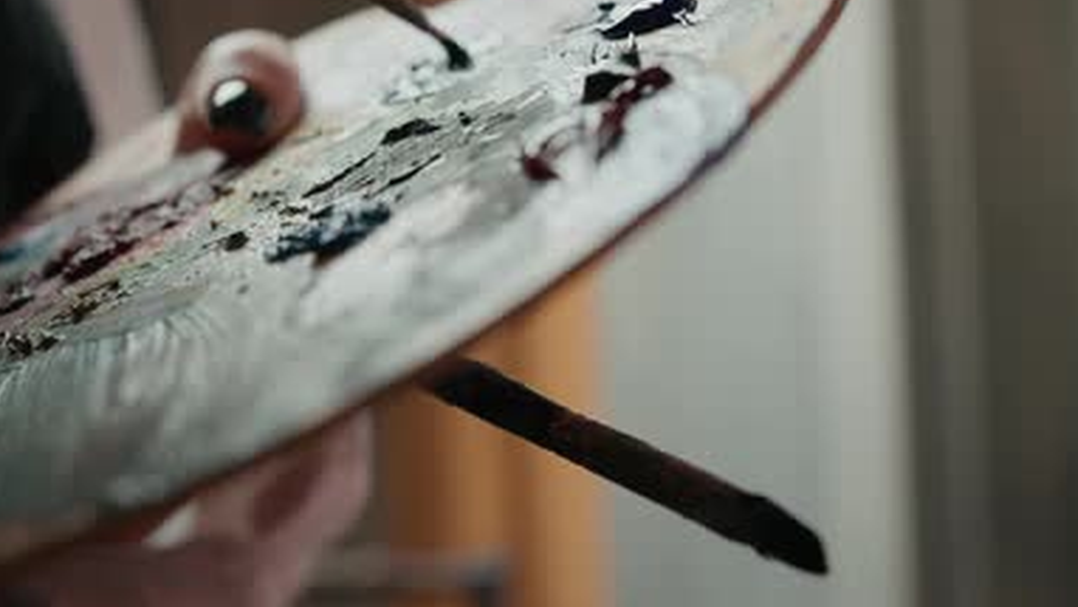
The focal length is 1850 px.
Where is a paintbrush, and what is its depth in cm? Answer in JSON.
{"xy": [630, 464], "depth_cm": 45.6}
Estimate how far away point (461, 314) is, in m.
0.36
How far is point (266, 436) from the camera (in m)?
0.35
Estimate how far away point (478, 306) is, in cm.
36.1
